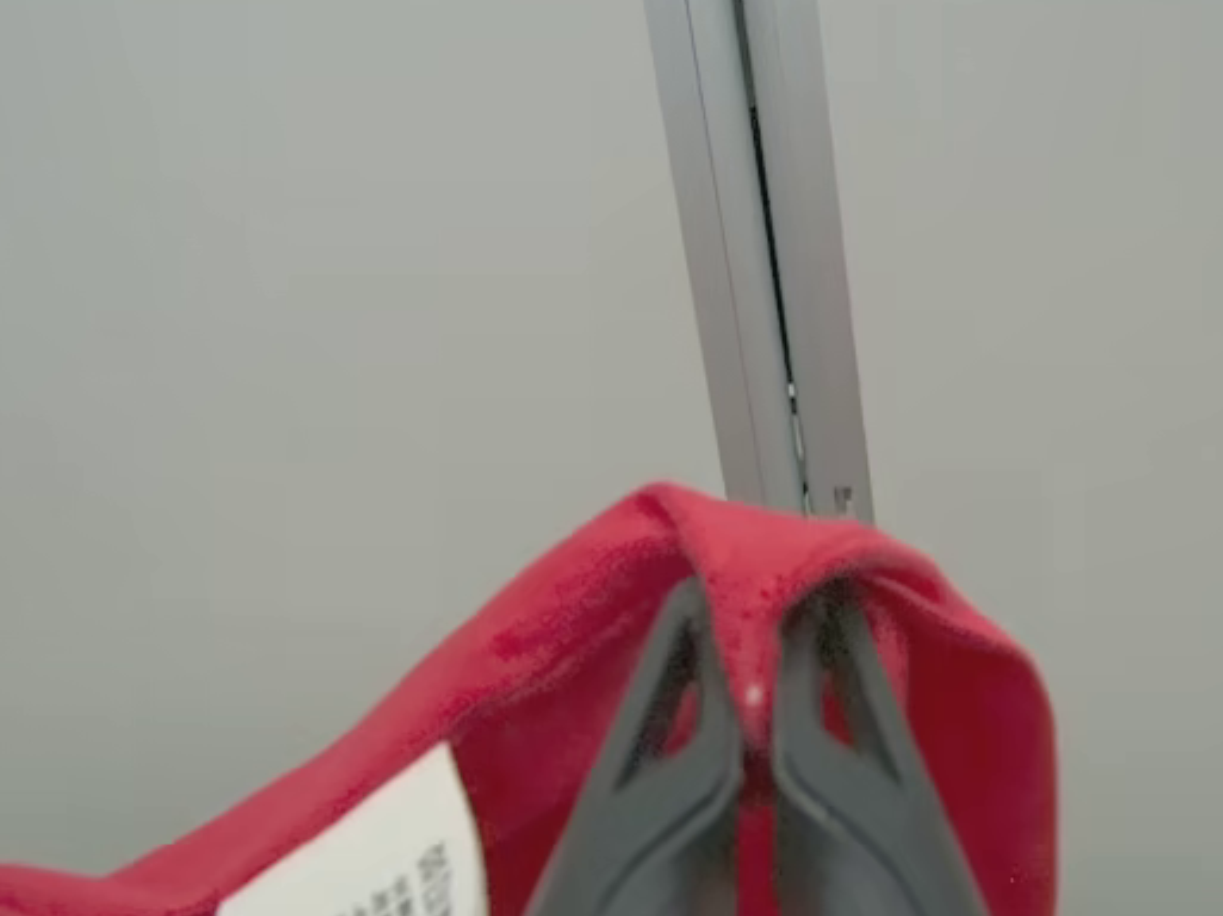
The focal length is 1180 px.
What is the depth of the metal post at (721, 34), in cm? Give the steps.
Physical size ≈ 7.4 cm
Edge pixels: (652, 43), (818, 22)
Size in pixels = sqrt((818 - 652)^2 + (43 - 22)^2) = 167 px
Depth = focal length * physical size / size in pixels = 1180 * 7.4 / 167 = 52.3 cm
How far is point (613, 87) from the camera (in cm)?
53.7
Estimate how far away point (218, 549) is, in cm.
64.0
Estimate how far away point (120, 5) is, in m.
0.58
